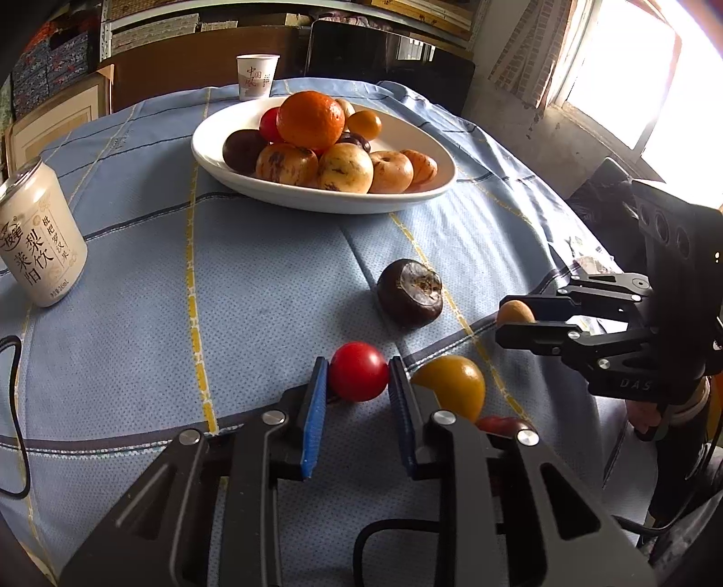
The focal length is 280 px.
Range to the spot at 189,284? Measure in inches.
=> 5.6 inches
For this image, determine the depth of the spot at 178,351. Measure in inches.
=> 4.7 inches
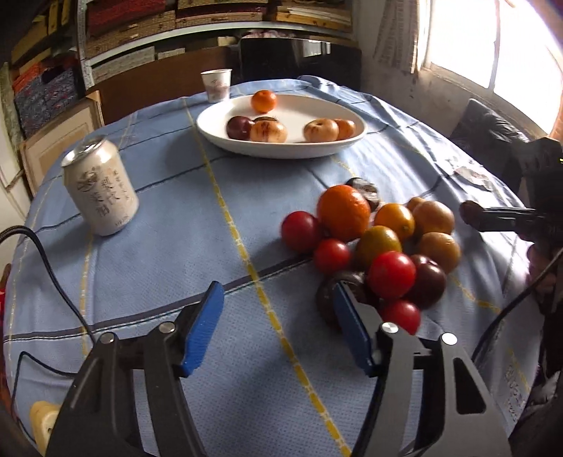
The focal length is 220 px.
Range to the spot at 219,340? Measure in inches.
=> 4.9 inches
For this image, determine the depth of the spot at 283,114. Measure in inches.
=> 14.4 inches
